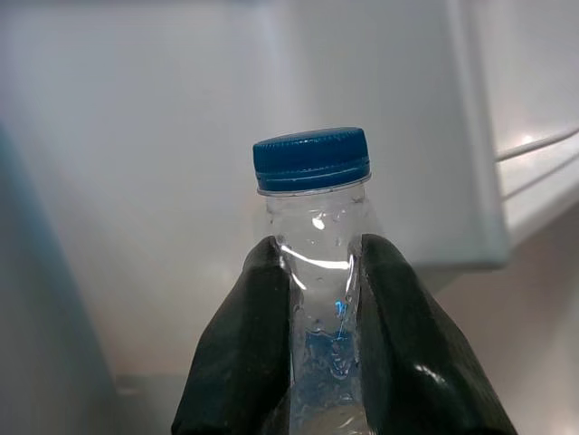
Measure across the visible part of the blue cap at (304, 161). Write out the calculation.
True size ≈ 2.7 cm
Edge pixels: (254, 169), (367, 153)
Size in the image = sqrt((367 - 254)^2 + (169 - 153)^2) = 114 px
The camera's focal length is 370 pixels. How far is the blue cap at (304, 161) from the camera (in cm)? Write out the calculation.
Distance = focal length * true size / size in the image = 370 * 2.7 / 114 = 8.8 cm
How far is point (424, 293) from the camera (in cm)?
7.3
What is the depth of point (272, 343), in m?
0.06
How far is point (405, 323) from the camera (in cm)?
6.4
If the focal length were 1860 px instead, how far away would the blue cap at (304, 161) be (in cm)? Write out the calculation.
Distance = focal length * true size / size in the image = 1860 * 2.7 / 114 = 44.1 cm
